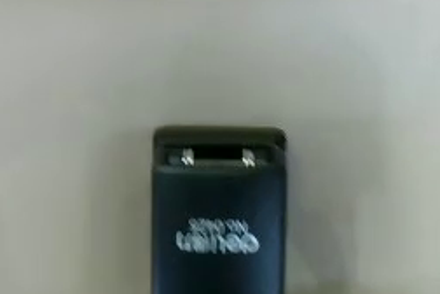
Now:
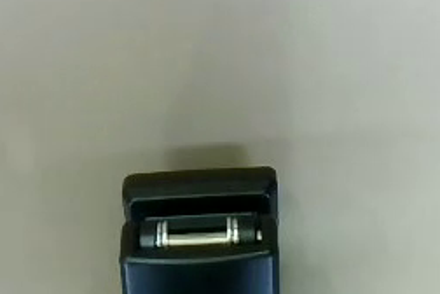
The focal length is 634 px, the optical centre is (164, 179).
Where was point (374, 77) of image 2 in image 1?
[369, 64]
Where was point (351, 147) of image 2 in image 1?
[352, 131]
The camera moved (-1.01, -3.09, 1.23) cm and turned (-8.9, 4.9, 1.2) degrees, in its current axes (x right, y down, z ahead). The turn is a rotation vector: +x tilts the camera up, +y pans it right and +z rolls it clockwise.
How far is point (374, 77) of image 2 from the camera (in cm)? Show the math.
Match in image 1: (369, 64)
Lens distortion: too large to triangulate
Depth ≈ 14.0 cm
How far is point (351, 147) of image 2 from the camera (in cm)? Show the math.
Match in image 1: (352, 131)
Lens distortion: too large to triangulate
Depth ≈ 14.9 cm
